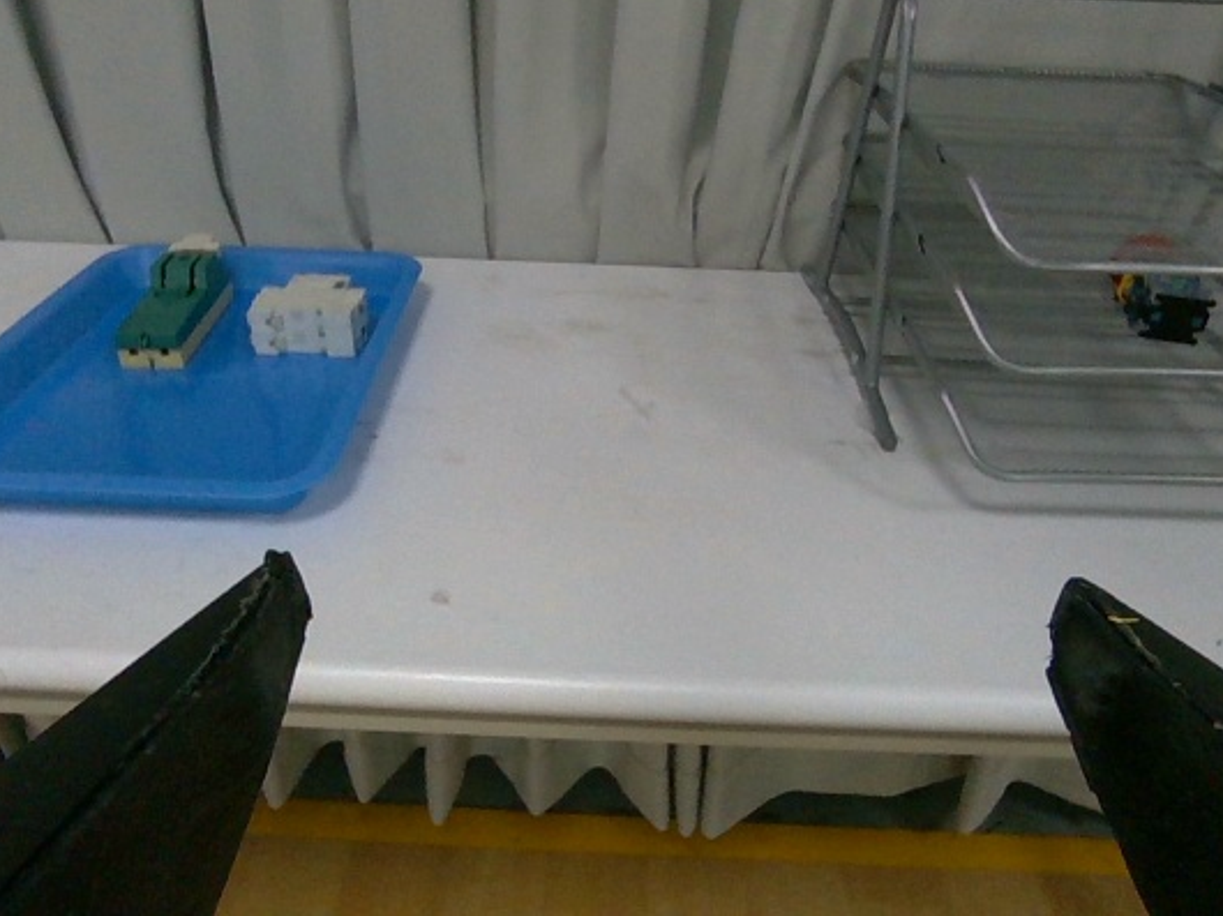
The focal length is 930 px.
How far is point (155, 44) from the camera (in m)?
0.698
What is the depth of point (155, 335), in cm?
62.3
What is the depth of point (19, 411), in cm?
58.9
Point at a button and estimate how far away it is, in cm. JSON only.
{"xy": [1164, 298], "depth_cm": 67.1}
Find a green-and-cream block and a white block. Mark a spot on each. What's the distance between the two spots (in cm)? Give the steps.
Green-and-cream block: at (174, 308), depth ≈ 64.8 cm
White block: at (310, 319), depth ≈ 64.4 cm
Gap in the image plane ≈ 9.8 cm
Depth gap = 64.8 - 64.4 = 0.4 cm
Distance = √(gap in the image plane² + depth gap²) = √(9.8² + 0.4²) = 9.8 cm
